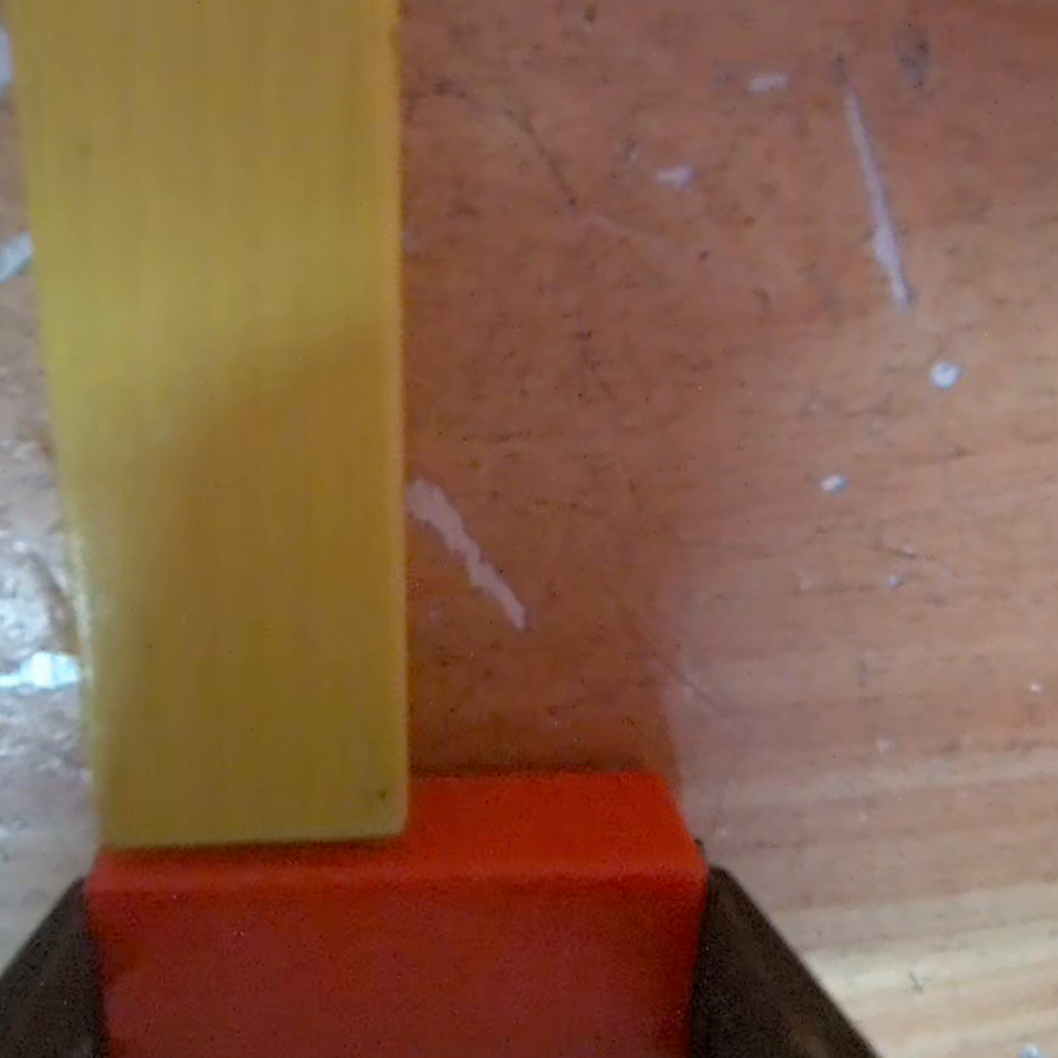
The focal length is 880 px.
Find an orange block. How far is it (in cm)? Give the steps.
Pixel: (449, 970)
Edge pixels: (99, 958), (697, 937)
Apparent span = √((697 − 99)² + (958 − 937)²) = 598 px
Real span ≈ 5.7 cm
Distance = focal length × real span / apparent span = 880 × 5.7 / 598 = 8.4 cm
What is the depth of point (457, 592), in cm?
9.5
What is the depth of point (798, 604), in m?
0.098
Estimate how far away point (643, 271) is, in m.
0.089
